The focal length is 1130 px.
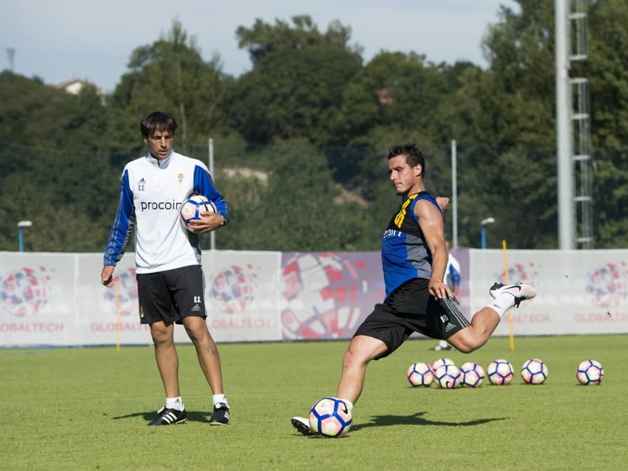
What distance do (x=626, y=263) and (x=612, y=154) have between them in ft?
14.9

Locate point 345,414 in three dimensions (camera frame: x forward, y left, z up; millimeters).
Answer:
(7490, -206, -1191)

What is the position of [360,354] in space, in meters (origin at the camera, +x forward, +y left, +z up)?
(7.82, -0.32, -0.82)

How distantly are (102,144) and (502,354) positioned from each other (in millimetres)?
30830

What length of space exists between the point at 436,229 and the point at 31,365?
10864mm

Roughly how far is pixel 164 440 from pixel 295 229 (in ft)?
65.6

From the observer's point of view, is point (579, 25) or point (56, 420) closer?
point (56, 420)

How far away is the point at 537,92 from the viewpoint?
4779 cm

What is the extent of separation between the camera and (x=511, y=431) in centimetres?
772

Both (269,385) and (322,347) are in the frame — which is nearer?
(269,385)

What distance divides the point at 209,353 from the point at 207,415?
2.85ft

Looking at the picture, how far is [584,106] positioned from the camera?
35.6 m

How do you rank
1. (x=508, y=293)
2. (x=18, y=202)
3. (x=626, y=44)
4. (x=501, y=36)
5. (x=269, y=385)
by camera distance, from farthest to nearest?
(x=501, y=36) > (x=626, y=44) > (x=18, y=202) > (x=269, y=385) > (x=508, y=293)

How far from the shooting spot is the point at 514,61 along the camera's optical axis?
160 ft

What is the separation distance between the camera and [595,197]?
29.1m

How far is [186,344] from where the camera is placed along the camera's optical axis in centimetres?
2336

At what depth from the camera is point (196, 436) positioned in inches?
305

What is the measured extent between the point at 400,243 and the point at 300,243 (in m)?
19.5

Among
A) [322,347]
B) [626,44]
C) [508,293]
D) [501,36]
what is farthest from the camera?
[501,36]

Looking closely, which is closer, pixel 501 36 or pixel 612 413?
pixel 612 413

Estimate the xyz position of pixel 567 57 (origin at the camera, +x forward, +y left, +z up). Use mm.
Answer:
(29361, -6590, 4626)

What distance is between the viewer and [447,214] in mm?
27149

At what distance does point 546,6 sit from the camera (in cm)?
5089
